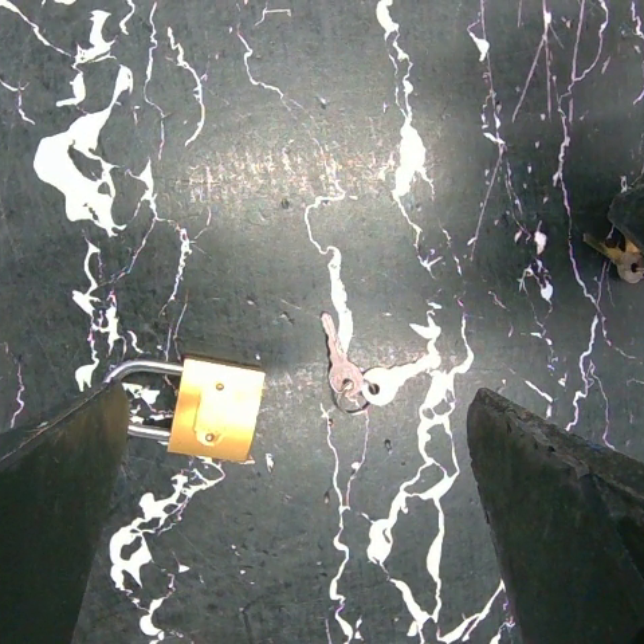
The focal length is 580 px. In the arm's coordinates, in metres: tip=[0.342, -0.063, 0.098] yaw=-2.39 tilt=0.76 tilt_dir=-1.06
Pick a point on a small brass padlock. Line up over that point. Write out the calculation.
Small brass padlock: pixel (216, 408)
Spot straight below the gripper: (250, 344)
Error right in the picture ≈ -0.014 m
Error up in the picture ≈ -0.022 m
Picture right, in the arm's axes = (cos(yaw), sin(yaw)) = (cos(-2.39), sin(-2.39)) = (-0.731, -0.683)
Picture up, in the arm's axes = (-sin(yaw), cos(yaw)) = (0.683, -0.731)
Move = error right × picture right + error up × picture up = -0.014 × (-0.731, -0.683) + (-0.022) × (0.683, -0.731) = (-0.005, 0.026) m
Target = tip + move = (0.342, -0.063) + (-0.005, 0.026) = (0.337, -0.037) m
Length of the move = √((-0.005)² + 0.026²) = 0.026 m
Lined up before the move (within 0.02 m)? 0.026 ≥ 0.02, so no
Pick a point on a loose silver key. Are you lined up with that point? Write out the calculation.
Loose silver key: pixel (344, 373)
Spot straight below the gripper: (250, 344)
Error right in the picture ≈ 0.038 m
Error up in the picture ≈ -0.014 m
Picture right, in the arm's axes = (cos(yaw), sin(yaw)) = (cos(-2.39), sin(-2.39)) = (-0.731, -0.683)
Picture up, in the arm's axes = (-sin(yaw), cos(yaw)) = (0.683, -0.731)
Move = error right × picture right + error up × picture up = 0.038 × (-0.731, -0.683) + (-0.014) × (0.683, -0.731) = (-0.037, -0.016) m
Target = tip + move = (0.342, -0.063) + (-0.037, -0.016) = (0.305, -0.079) m
Length of the move = √((-0.037)² + (-0.016)²) = 0.040 m
Lined up (within 0.02 m)? 0.040 ≥ 0.02, so no
